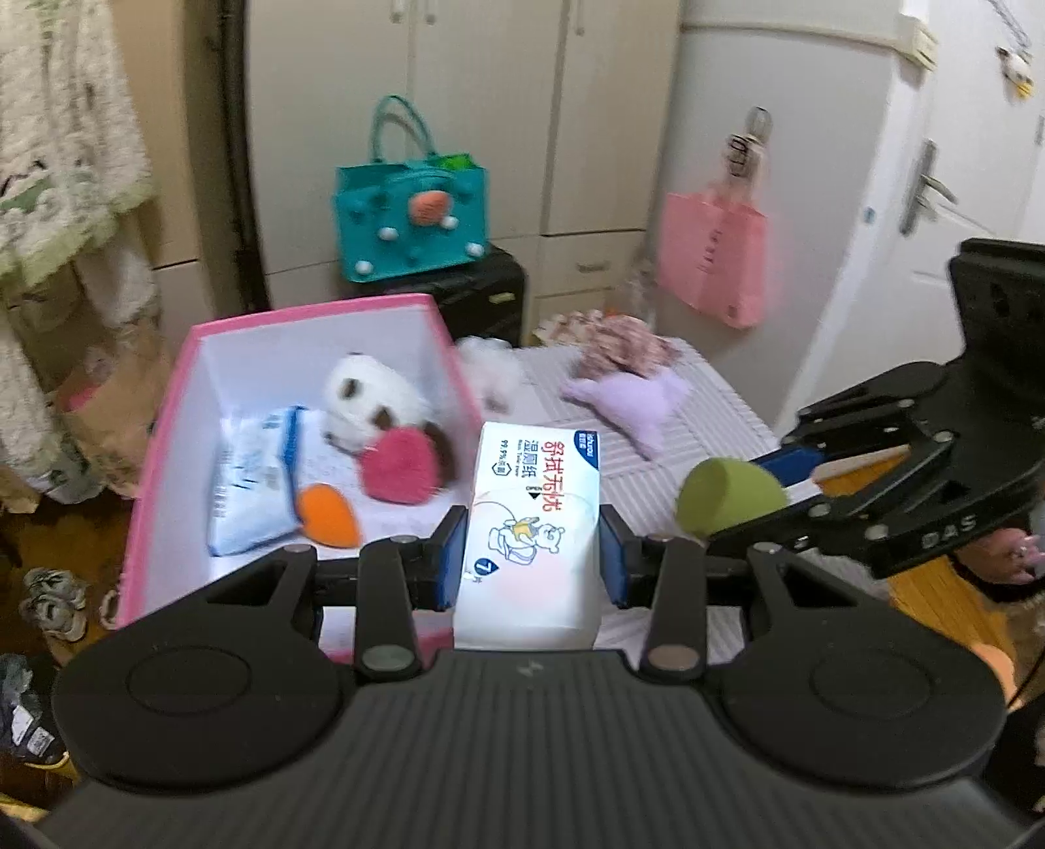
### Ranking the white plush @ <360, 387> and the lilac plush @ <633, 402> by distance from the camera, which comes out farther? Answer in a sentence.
Looking at the white plush @ <360, 387> and the lilac plush @ <633, 402>, the one further back is the lilac plush.

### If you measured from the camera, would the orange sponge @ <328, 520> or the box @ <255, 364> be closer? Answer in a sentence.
When the orange sponge @ <328, 520> and the box @ <255, 364> are compared by distance to the camera, the closer is the orange sponge.

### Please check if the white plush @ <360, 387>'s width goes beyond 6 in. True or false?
False

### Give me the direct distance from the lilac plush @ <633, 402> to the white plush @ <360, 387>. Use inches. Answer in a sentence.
Going straight from the lilac plush @ <633, 402> to the white plush @ <360, 387> covers 9.1 in.

